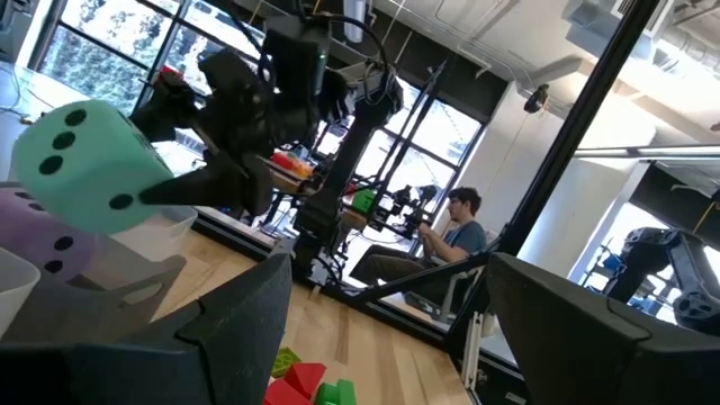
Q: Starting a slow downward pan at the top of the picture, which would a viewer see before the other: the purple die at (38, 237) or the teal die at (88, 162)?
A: The teal die
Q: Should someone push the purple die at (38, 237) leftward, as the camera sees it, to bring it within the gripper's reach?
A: No
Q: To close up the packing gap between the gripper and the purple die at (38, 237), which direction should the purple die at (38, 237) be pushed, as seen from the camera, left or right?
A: Right
